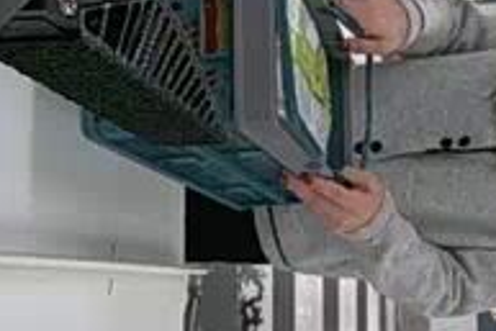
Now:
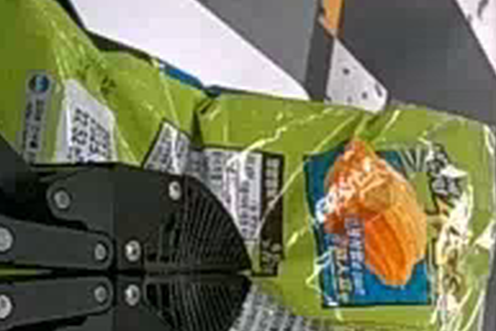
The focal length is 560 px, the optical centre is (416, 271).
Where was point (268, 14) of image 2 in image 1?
out of view
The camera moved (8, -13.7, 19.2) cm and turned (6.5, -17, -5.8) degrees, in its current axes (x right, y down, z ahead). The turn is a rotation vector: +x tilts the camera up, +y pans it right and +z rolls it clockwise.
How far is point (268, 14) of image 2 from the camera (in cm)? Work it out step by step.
Same point in image 1: out of view, so can't triangulate
Depth ≈ 164.2 cm
